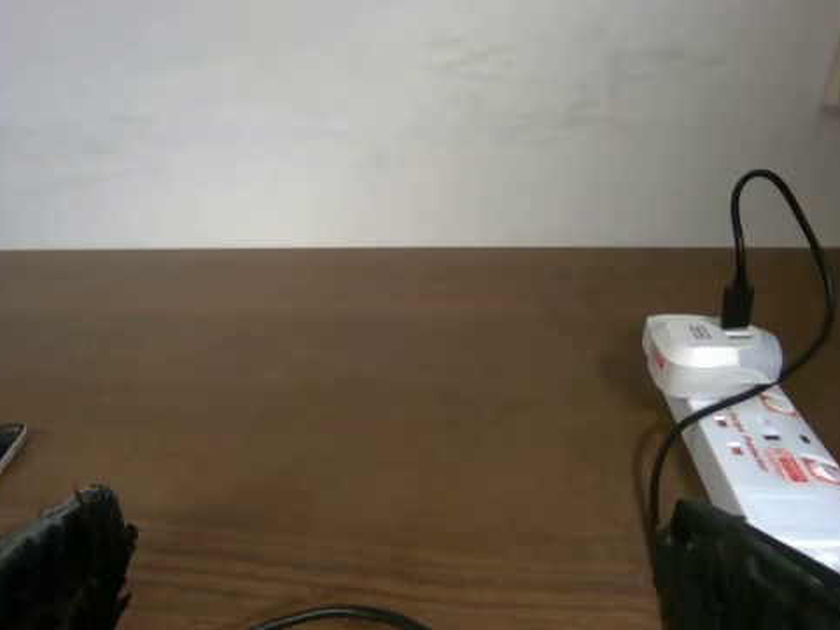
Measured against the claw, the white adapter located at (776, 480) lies right.
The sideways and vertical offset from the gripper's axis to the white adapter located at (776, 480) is 0.19 m to the right and 0.12 m down.
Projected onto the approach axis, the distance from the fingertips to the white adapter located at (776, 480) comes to 0.15 m.
